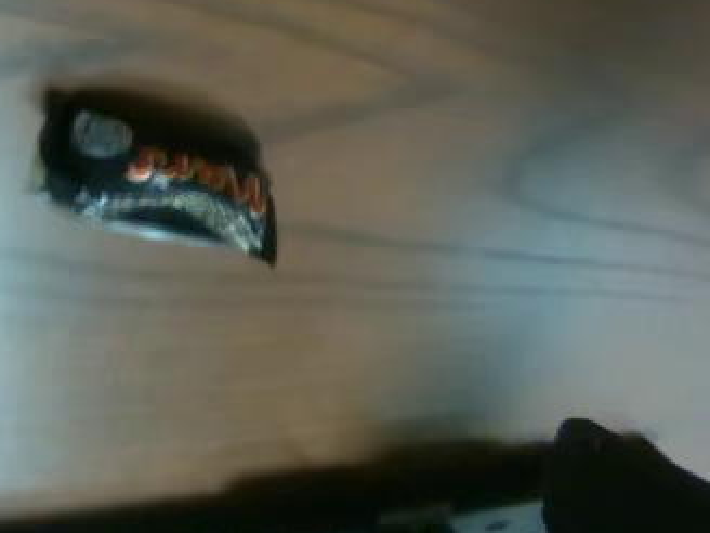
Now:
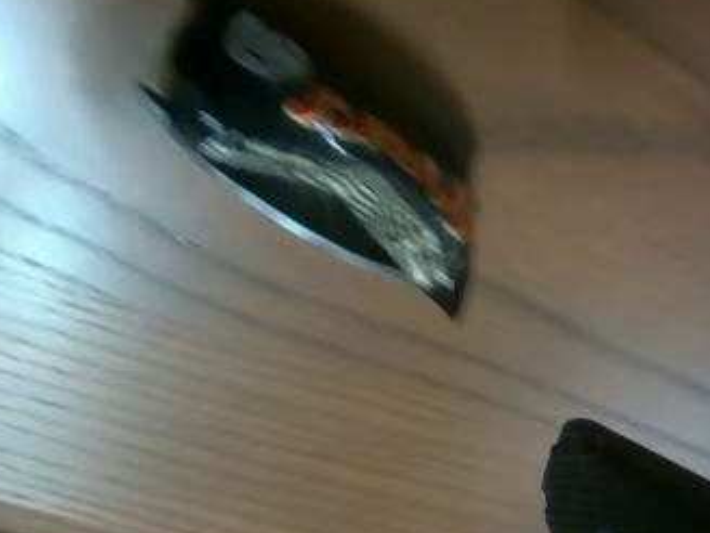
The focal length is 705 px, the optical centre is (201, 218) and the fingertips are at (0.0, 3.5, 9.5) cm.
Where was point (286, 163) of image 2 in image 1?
[139, 206]
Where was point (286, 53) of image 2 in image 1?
[118, 134]
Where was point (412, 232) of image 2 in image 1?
[233, 219]
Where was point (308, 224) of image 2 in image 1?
[163, 231]
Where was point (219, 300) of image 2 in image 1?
[115, 296]
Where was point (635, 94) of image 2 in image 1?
[346, 83]
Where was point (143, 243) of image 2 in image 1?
[51, 277]
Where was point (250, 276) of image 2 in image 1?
[133, 273]
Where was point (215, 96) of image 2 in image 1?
[81, 180]
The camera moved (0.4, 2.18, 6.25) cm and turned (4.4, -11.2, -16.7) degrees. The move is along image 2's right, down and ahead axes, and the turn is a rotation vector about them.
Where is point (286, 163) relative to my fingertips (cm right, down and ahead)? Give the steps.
Match in image 1: (139, 206)
Lens distortion: small
Without the rotation = (139, 206) rotated by (-4.4, 11.2, 16.7) degrees = (274, 262)
Parallax in y = 262 − 163 = 99 px
Pixels from centre = 262 − 218 = 44 px
Depth = (focal length × move down − pixels from centre × move ahead) ÷ parallax = (705 × 2.18 − 44 × 6.25) ÷ 99 = (1536.9 − 275) ÷ 99 = 1261.9 ÷ 99 = 12.7 cm
Right of the camera = (x − centre x) × depth ÷ focal length = (286 − 201) × 12.7 ÷ 705 = 1.5 cm
Down from the camera = (y − centre y) × depth ÷ focal length = (163 − 218) × 12.7 ÷ 705 = -1.0 cm
Offset = (right, down, depth) − fingertips = (1.5, -1.0, 12.7) − (0.0, 3.5, 9.5) = (1.5, -4.5, 3.2) cm
Is that point where the fingertips would close? no
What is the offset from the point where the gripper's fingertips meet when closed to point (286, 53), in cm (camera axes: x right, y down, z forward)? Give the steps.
Match in image 1: (118, 134)
Lens distortion: small
Without the rotation = (118, 134) rotated by (-4.4, 11.2, 16.7) degrees = (274, 188)
Parallax in y = 188 − 53 = 135 px
Pixels from centre = 188 − 218 = -30 px
Depth = (focal length × move down − pixels from centre × move ahead) ÷ parallax = (705 × 2.18 − (-30) × 6.25) ÷ 135 = (1536.9 − (-187.5)) ÷ 135 = 1724.4 ÷ 135 = 12.8 cm
Right of the camera = (x − centre x) × depth ÷ focal length = (286 − 201) × 12.8 ÷ 705 = 1.5 cm
Down from the camera = (y − centre y) × depth ÷ focal length = (53 − 218) × 12.8 ÷ 705 = -3.0 cm
Offset = (right, down, depth) − fingertips = (1.5, -3.0, 12.8) − (0.0, 3.5, 9.5) = (1.5, -6.5, 3.3) cm
Is that point where the fingertips would close? no
